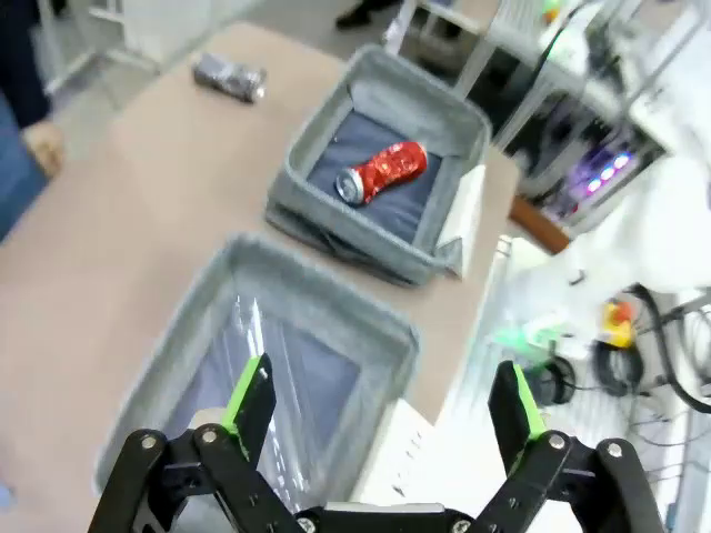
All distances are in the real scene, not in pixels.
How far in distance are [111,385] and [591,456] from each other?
17.09 inches

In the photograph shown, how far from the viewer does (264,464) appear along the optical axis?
1.237 ft

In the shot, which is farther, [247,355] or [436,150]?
[436,150]

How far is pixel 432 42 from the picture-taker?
7.581ft

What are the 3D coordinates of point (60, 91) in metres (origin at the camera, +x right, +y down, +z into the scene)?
(-1.503, -0.921, 1.507)

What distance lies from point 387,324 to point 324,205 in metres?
0.137

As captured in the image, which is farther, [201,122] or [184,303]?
[201,122]

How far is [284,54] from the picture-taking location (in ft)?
2.086

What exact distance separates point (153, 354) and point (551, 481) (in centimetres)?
30.2

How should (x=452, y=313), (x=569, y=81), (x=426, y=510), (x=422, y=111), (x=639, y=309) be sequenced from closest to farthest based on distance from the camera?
(x=426, y=510) < (x=452, y=313) < (x=422, y=111) < (x=639, y=309) < (x=569, y=81)

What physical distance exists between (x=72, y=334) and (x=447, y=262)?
0.433m

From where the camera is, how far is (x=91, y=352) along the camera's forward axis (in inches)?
14.71

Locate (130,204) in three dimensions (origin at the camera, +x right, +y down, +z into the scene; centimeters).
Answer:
(-28.7, -8.6, 45.5)

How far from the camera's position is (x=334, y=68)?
0.650 metres

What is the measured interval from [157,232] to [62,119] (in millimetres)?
1679

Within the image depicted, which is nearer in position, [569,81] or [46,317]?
[46,317]

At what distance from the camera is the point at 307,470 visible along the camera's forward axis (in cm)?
38.6

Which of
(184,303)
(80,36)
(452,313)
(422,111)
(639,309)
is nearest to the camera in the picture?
(184,303)

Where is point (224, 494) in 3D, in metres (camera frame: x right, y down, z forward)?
(-0.031, 0.053, 0.082)

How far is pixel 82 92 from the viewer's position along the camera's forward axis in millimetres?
1545

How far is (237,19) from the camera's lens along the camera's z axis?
203.8 cm

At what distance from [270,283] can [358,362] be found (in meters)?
0.132

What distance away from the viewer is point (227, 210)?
0.488 metres
